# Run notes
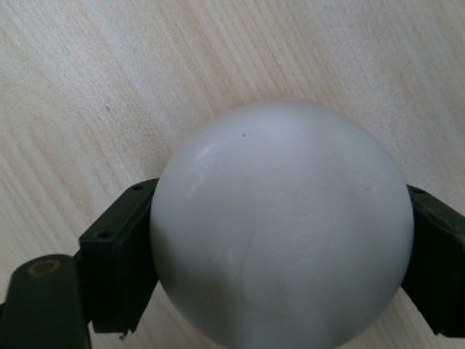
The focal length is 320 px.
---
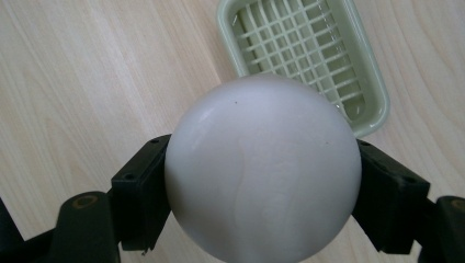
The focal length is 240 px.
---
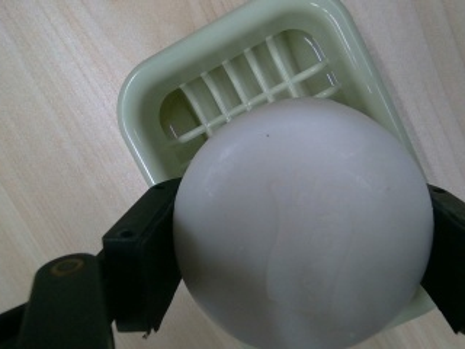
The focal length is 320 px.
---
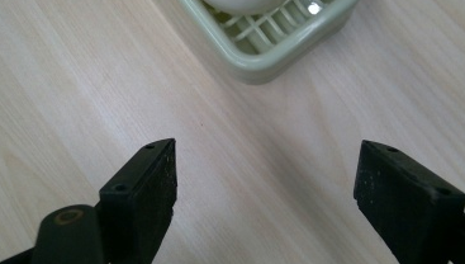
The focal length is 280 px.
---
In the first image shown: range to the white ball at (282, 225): 6.5 cm
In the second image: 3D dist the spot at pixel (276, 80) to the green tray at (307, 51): 11.4 cm
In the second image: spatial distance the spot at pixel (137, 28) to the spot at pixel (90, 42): 3.9 cm
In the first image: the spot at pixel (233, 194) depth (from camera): 6.6 cm
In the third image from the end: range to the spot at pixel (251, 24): 16.8 cm
